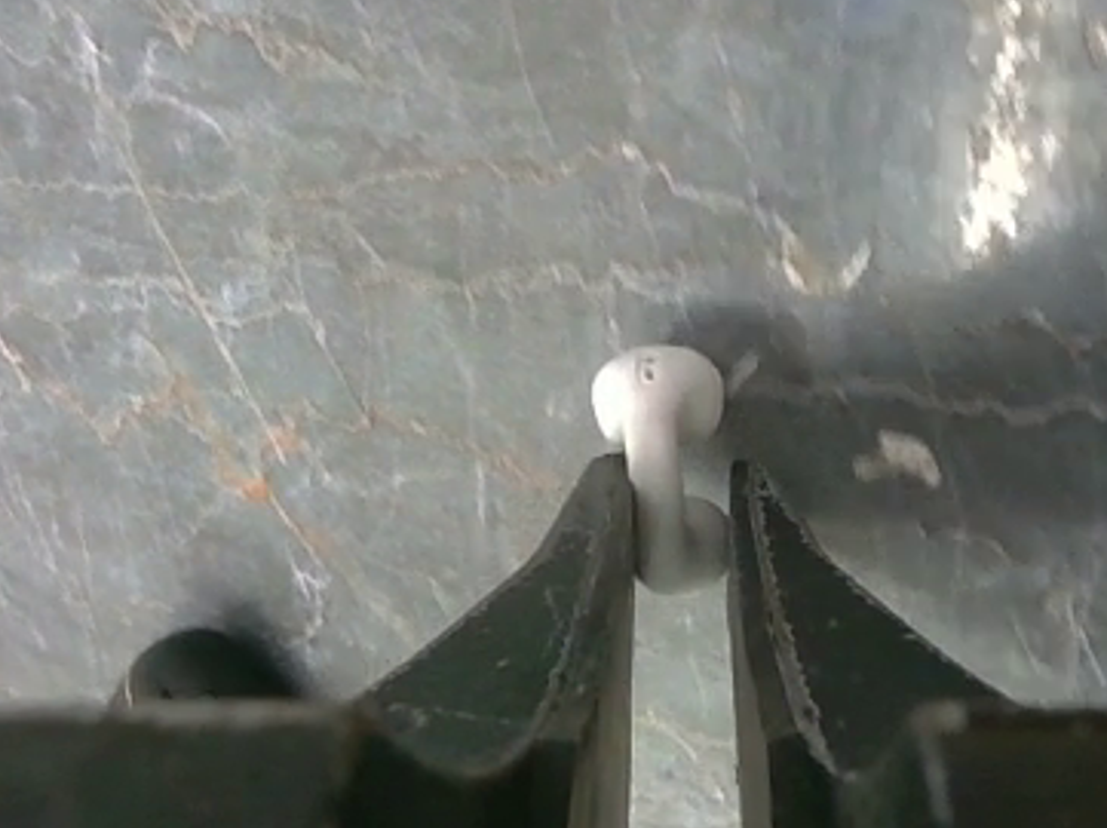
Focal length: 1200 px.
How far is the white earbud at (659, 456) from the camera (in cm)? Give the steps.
Physical size ≈ 3.0 cm
Endpoints: (659, 345), (659, 590)
Apparent size = 590 - 345 = 245 px
Distance from the camera = focal length · physical size / apparent size = 1200 · 3.0 / 245 = 14.7 cm
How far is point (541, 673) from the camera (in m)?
0.084
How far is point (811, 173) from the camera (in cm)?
13.4
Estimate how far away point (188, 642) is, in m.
0.227
